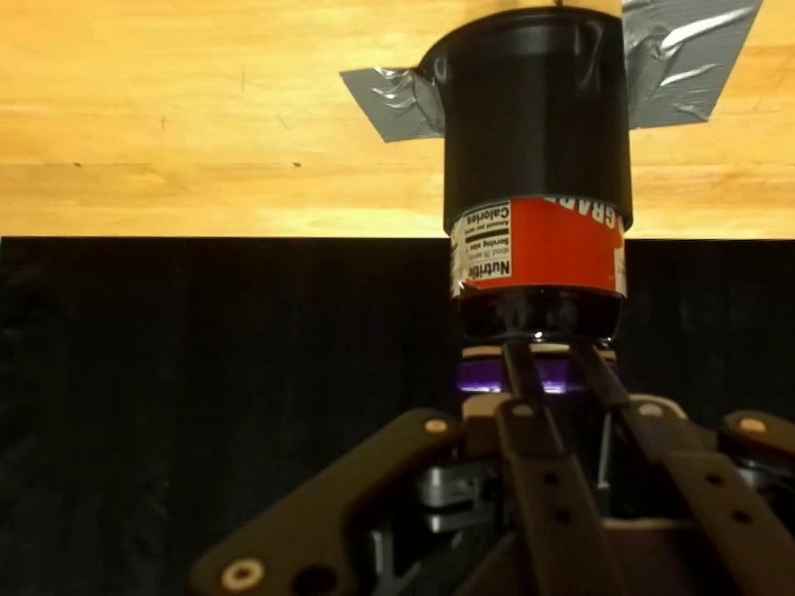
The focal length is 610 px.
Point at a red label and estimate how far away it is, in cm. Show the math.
Position in the image: (527, 241)
Edge pixels: (452, 246), (623, 246)
Span in the image = 623 - 452 = 171 px
True span ~ 6.8 cm
Depth = focal length * true span / span in the image = 610 * 6.8 / 171 = 24.3 cm
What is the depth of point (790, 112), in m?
0.305
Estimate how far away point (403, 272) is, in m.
0.726
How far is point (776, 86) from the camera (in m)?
0.282
